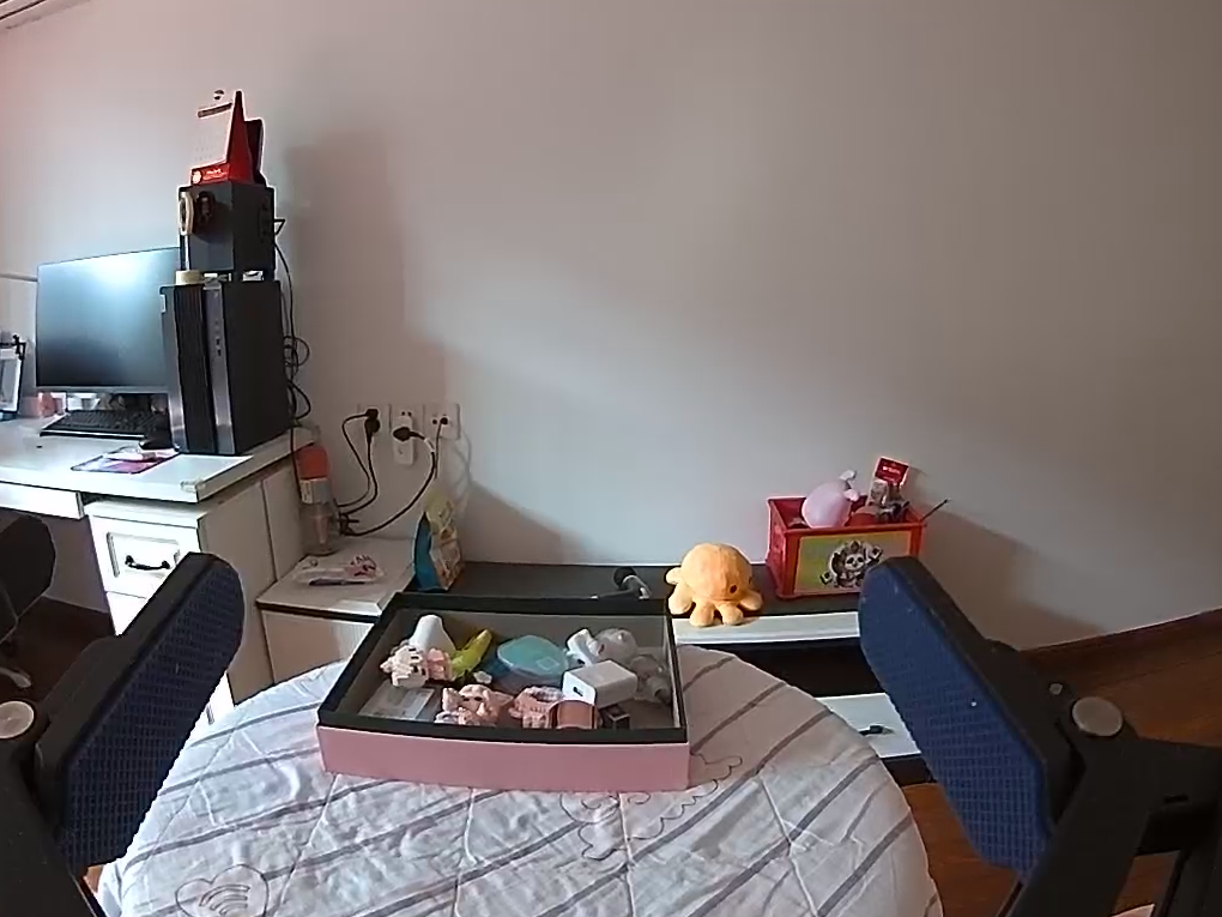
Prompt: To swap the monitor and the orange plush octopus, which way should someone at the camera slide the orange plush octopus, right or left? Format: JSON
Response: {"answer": "left"}

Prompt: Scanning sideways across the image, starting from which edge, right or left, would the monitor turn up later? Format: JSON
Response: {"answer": "right"}

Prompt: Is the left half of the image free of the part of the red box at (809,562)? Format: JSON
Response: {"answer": "yes"}

